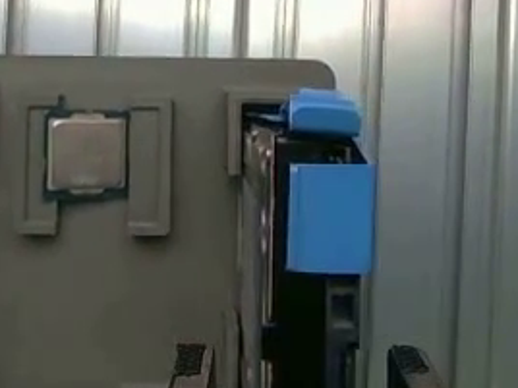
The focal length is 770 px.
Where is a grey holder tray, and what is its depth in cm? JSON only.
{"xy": [84, 321], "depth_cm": 32.9}
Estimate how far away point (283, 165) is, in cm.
18.5
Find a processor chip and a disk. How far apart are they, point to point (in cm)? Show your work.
Processor chip: at (87, 151), depth ~ 32.2 cm
Disk: at (308, 209), depth ~ 18.1 cm
Gap in the image plane ~ 8.4 cm
Depth gap = 32.2 - 18.1 = 14.1 cm
Straight-line distance = sqrt(gap in the image plane**2 + depth gap**2) = sqrt(8.4**2 + 14.1**2) = 16.4 cm
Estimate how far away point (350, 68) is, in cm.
34.6
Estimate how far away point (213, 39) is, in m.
0.342
